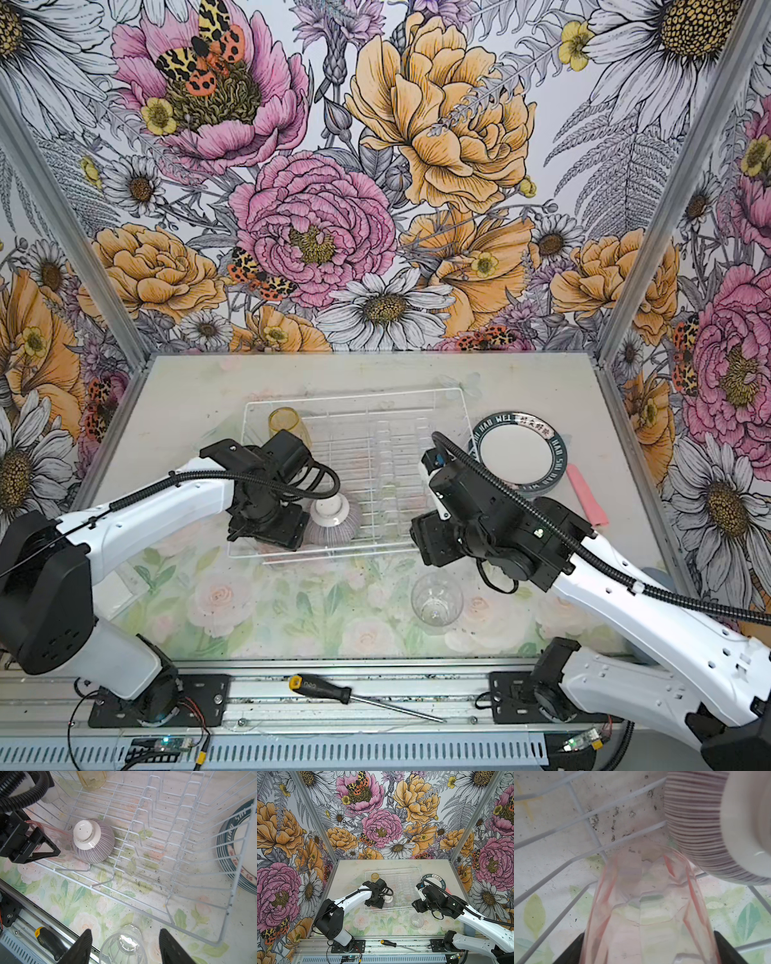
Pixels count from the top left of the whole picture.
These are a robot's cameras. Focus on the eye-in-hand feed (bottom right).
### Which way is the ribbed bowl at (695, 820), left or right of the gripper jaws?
right

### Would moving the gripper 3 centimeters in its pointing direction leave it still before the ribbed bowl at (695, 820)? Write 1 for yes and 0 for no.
0

